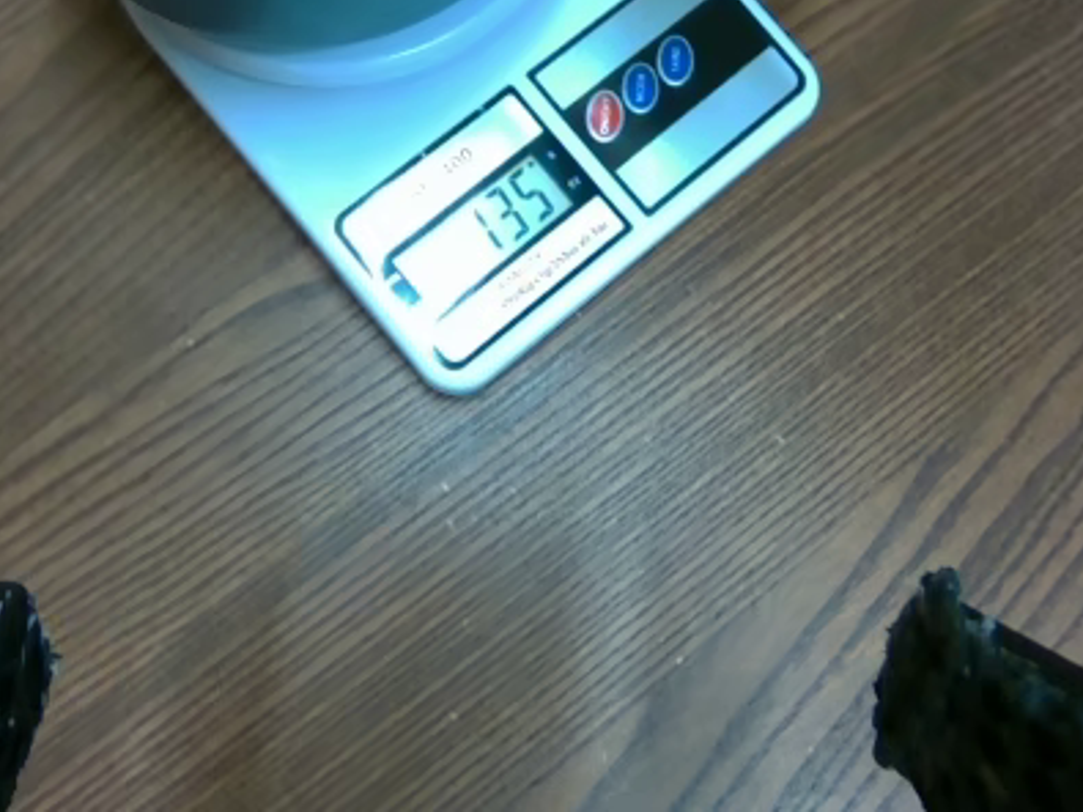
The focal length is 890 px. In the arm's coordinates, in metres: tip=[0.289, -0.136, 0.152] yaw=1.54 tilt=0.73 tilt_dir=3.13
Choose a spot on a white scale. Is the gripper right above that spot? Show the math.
White scale: at (486, 149)
Spot straight below the gripper: (485, 595)
Offset right in the image ≈ -0.001 m
Offset up in the image ≈ 0.124 m
Image right, in the arm's axes = (cos(yaw), sin(yaw)) = (cos(1.54), sin(1.54)) = (0.031, 1.000)
Image up, in the arm's axes = (-sin(yaw), cos(yaw)) = (-1.000, 0.031)
Move = offset right × image right + offset up × image up = -0.001 × (0.031, 1.000) + 0.124 × (-1.000, 0.031) = (-0.124, 0.003) m
Goal = tip + move = (0.289, -0.136) + (-0.124, 0.003) = (0.165, -0.133) m
Length of the move = √((-0.124)² + 0.003²) = 0.124 m
Lined up (within 0.02 m)? 0.124 ≥ 0.02, so no
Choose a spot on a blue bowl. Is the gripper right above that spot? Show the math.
Blue bowl: at (322, 1)
Spot straight below the gripper: (485, 595)
Offset right in the image ≈ -0.038 m
Offset up in the image ≈ 0.128 m
Image right, in the arm's axes = (cos(yaw), sin(yaw)) = (cos(1.54), sin(1.54)) = (0.031, 1.000)
Image up, in the arm's axes = (-sin(yaw), cos(yaw)) = (-1.000, 0.031)
Move = offset right × image right + offset up × image up = -0.038 × (0.031, 1.000) + 0.128 × (-1.000, 0.031) = (-0.129, -0.034) m
Goal = tip + move = (0.289, -0.136) + (-0.129, -0.034) = (0.160, -0.170) m
Length of the move = √((-0.129)² + (-0.034)²) = 0.133 m
Lined up (within 0.02 m)? 0.133 ≥ 0.02, so no
